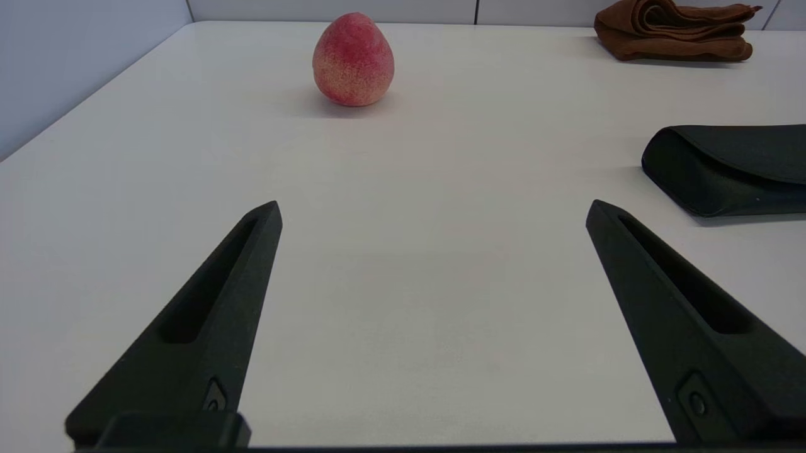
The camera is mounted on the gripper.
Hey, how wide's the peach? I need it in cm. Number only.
7.4
